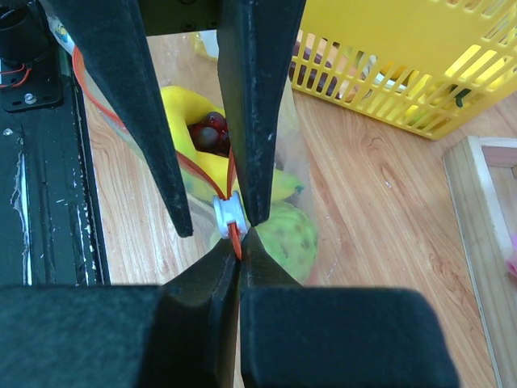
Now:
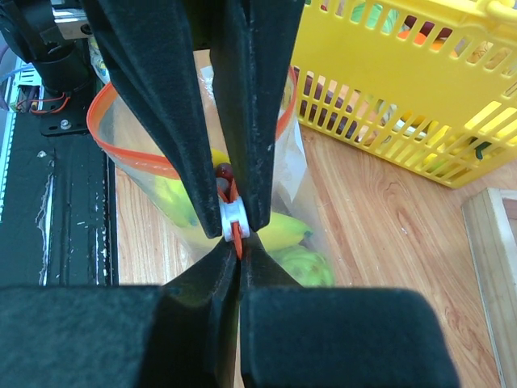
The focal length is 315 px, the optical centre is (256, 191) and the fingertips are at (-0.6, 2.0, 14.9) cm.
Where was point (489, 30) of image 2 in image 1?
out of view
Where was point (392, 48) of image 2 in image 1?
out of view
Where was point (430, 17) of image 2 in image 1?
out of view
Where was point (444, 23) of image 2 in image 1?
out of view
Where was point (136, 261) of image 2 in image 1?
[123, 234]
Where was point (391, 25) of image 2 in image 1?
out of view
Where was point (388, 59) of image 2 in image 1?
[367, 6]
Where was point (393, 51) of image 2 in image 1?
out of view
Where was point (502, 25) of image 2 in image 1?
out of view
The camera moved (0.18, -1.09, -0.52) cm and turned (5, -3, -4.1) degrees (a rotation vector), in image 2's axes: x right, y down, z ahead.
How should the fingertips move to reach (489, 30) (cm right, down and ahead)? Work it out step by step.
Same point in image 1: out of view, so can't triangulate
Estimated depth ≈ 24.3 cm
Right of the camera ≈ 18.3 cm
Down from the camera ≈ -12.6 cm
Offset = (right, down, depth) − fingertips = (18.3, -12.6, 24.3) − (-0.6, 2.0, 14.9) = (18.9, -14.6, 9.4) cm
Between the fingers? no
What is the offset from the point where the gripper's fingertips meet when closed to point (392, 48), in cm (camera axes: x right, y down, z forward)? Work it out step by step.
Same point in image 1: out of view, so can't triangulate
Estimated depth ≈ 30.1 cm
Right of the camera ≈ 13.2 cm
Down from the camera ≈ -13.8 cm
Offset = (right, down, depth) − fingertips = (13.2, -13.8, 30.1) − (-0.6, 2.0, 14.9) = (13.8, -15.8, 15.2) cm
Between the fingers? no
